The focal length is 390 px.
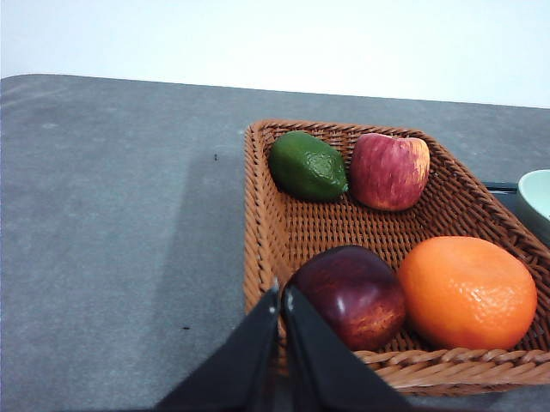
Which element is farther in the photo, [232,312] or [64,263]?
[64,263]

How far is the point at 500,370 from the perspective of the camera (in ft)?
0.570

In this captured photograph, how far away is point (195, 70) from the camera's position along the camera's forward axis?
0.679 metres

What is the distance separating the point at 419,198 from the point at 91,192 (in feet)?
1.039

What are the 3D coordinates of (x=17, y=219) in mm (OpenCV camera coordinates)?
(-227, 12, 332)

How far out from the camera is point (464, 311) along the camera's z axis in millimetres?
209

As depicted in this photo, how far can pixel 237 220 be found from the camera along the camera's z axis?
36.2cm

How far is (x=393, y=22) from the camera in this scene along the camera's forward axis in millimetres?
667

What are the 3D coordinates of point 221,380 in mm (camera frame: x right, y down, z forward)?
(-13, 34, 76)

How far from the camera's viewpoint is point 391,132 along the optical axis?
1.366ft

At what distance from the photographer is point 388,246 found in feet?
1.092

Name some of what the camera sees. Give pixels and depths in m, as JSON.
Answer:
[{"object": "reddish-brown egg", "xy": [347, 296], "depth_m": 0.199}, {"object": "orange fruit", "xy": [467, 292], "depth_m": 0.212}, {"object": "brown wicker basket", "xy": [266, 225], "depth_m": 0.248}]

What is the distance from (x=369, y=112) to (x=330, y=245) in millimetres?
401

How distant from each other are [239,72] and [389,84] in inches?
10.90

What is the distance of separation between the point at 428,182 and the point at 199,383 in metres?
0.345

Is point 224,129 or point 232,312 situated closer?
point 232,312

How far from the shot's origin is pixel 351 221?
359mm

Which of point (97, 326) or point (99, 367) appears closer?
point (99, 367)
